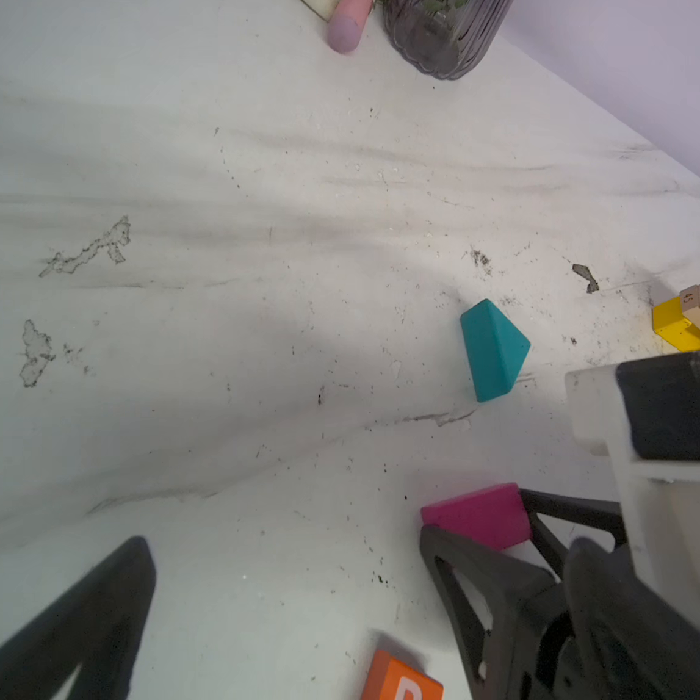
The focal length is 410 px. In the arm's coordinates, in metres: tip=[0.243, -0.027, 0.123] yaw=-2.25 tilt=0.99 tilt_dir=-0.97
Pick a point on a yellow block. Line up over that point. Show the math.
Yellow block: pixel (677, 329)
Spot straight below the gripper: (259, 557)
Error right in the picture ≈ 0.357 m
Error up in the picture ≈ 0.167 m
Picture right, in the arm's axes = (cos(yaw), sin(yaw)) = (cos(-2.25), sin(-2.25)) = (-0.628, -0.778)
Picture up, in the arm's axes = (-sin(yaw), cos(yaw)) = (0.778, -0.628)
Move = error right × picture right + error up × picture up = 0.357 × (-0.628, -0.778) + 0.167 × (0.778, -0.628) = (-0.094, -0.383) m
New position = tip + move = (0.243, -0.027) + (-0.094, -0.383) = (0.149, -0.410) m
Distance to move = √((-0.094)² + (-0.383)²) = 0.394 m
Already lined up (within 0.02 m)? 0.394 ≥ 0.02, so no
